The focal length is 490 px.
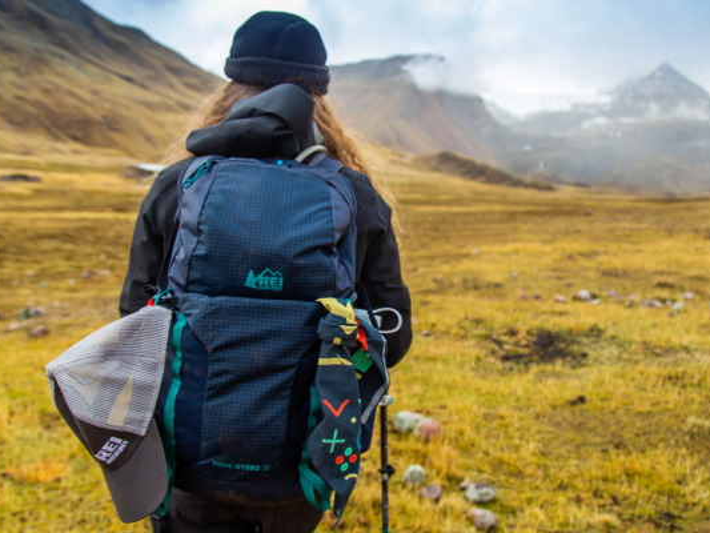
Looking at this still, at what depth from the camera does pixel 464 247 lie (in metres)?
22.0

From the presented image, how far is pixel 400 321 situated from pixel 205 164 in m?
1.04

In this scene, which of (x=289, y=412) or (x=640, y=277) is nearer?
(x=289, y=412)

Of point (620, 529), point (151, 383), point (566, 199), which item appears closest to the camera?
point (151, 383)

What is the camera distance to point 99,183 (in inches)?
2127

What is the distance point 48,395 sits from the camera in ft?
22.2

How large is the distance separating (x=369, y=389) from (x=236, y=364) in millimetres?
539

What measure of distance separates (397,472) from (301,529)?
2.83m

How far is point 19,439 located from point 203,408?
510cm

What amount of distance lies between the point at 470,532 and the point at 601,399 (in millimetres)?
3071

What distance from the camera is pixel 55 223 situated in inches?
972

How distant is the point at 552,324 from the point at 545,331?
1.39 feet

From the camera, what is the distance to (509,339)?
28.5ft

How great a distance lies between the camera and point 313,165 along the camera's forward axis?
6.82ft

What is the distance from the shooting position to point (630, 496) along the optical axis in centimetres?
415

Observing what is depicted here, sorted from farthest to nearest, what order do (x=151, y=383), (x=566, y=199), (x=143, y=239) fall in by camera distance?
1. (x=566, y=199)
2. (x=143, y=239)
3. (x=151, y=383)

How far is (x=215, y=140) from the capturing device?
1952 mm

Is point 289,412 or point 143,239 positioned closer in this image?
point 289,412

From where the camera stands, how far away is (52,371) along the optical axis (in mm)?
1532

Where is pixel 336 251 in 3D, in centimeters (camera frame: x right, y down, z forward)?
(-7, -6, 184)

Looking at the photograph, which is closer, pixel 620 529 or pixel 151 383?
pixel 151 383

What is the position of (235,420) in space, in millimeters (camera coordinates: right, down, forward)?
(-396, 511, 1652)

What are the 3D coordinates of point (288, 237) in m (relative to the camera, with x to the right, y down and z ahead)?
(-0.23, -0.10, 1.70)
